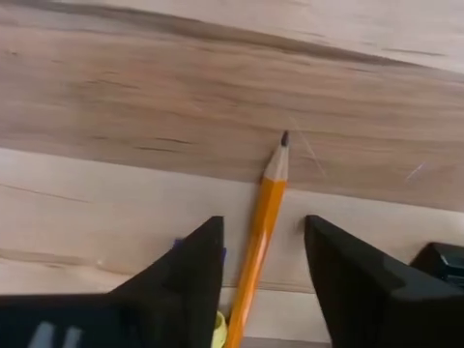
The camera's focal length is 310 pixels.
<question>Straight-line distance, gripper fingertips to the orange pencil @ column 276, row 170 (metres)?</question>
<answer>0.022 metres</answer>
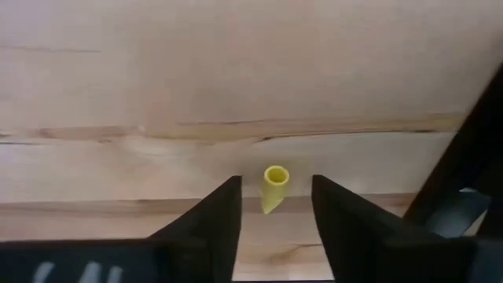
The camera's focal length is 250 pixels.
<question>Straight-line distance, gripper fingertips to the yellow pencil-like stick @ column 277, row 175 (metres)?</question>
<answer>0.004 metres</answer>
